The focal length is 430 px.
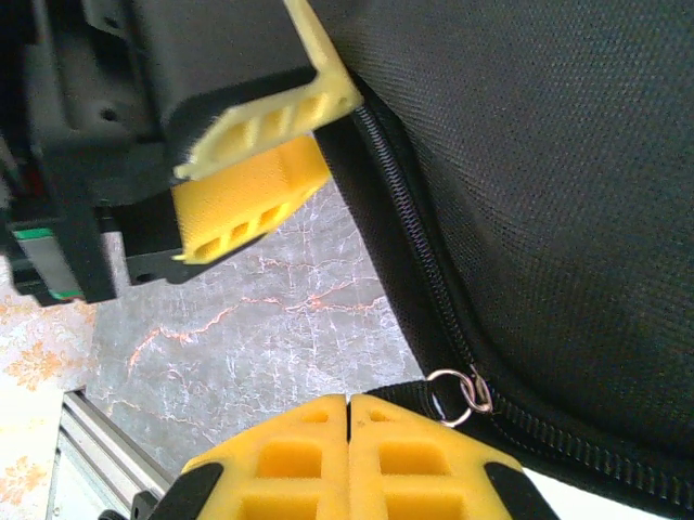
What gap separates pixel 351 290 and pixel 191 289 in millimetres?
176

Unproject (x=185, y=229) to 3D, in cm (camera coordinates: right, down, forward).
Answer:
(-4.8, -0.8, 12.1)

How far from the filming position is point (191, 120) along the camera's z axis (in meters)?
0.08

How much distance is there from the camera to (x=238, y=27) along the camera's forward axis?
0.09 m

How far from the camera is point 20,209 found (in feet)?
0.27

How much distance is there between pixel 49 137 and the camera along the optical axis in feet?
0.23

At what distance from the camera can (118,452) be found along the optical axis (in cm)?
43.1

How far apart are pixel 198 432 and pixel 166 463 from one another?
2.45 inches

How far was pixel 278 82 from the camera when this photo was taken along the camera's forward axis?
0.09 metres

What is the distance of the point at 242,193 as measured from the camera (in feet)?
0.43

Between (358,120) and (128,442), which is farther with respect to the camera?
(128,442)

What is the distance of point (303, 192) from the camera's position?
0.14 m

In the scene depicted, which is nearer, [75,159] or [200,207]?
[75,159]

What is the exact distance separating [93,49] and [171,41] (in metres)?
0.02

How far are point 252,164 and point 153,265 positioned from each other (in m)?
0.04

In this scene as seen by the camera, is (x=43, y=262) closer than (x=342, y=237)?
Yes

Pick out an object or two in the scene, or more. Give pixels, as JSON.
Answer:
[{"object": "metal zip ring", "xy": [461, 395]}]

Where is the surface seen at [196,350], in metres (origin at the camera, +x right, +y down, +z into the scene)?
(-0.130, 0.079, 0.356)
